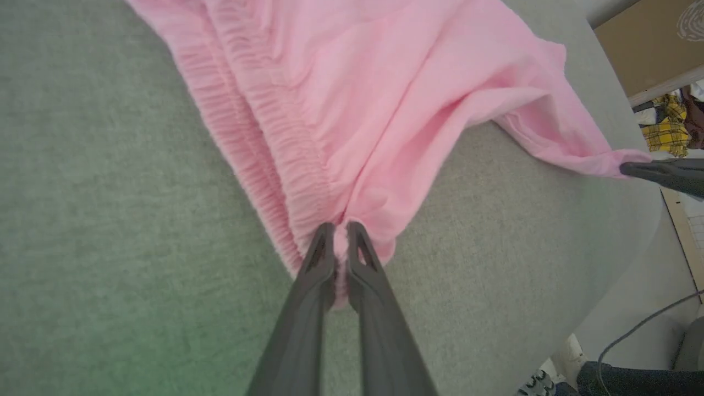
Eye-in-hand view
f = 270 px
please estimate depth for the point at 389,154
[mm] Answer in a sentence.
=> The estimated depth of the point at 389,154 from the camera is 129 mm.
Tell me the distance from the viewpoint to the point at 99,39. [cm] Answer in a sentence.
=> Along the camera's viewing axis, the point at 99,39 is 9.4 cm out.
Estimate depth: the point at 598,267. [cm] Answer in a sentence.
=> The camera sees the point at 598,267 at a depth of 23.9 cm.
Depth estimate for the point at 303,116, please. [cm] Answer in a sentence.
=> From where the picture was taken, the point at 303,116 is about 11.6 cm away.
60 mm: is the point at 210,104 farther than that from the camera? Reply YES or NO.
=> YES
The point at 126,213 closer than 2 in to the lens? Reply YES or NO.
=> NO
